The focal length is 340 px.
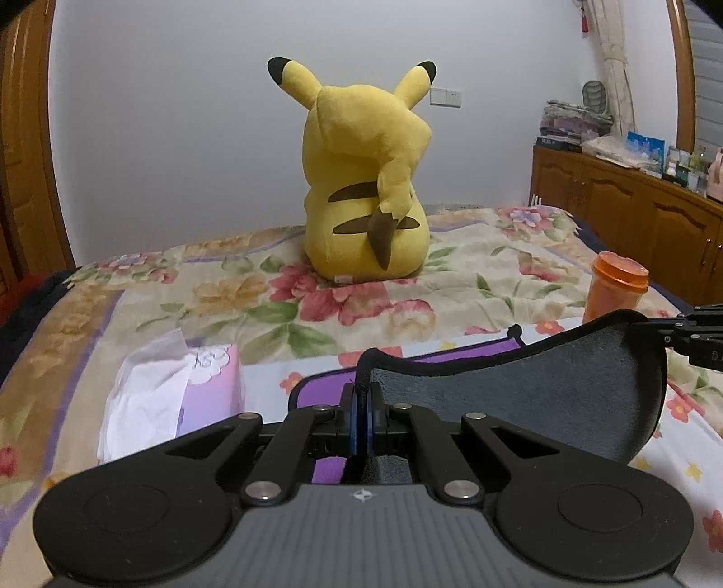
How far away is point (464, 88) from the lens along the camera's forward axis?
136.1cm

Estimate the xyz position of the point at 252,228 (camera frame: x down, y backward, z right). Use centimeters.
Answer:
(-39.4, -148.3, -52.6)

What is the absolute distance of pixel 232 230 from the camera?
4.798ft

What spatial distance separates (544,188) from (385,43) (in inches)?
45.09

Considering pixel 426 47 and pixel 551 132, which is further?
pixel 551 132

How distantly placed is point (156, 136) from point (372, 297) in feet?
4.399

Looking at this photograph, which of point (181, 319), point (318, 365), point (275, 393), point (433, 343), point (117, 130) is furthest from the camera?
point (117, 130)

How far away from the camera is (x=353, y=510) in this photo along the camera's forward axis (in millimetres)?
54

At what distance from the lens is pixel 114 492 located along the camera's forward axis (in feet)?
0.153

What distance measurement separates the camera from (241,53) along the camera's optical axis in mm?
1050

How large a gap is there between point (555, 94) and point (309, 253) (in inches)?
73.44

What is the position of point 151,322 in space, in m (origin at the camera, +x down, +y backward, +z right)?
(0.016, -0.479, -0.356)

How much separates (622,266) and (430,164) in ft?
4.642

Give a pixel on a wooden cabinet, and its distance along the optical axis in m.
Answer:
(633, 213), 1.056 m

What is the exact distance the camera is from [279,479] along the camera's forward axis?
0.203ft

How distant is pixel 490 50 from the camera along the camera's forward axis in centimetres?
125.3

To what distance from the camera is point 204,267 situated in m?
0.661

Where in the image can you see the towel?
[520,389]

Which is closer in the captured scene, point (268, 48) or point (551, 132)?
point (268, 48)

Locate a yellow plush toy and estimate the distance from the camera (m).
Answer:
(366, 181), 0.531 m
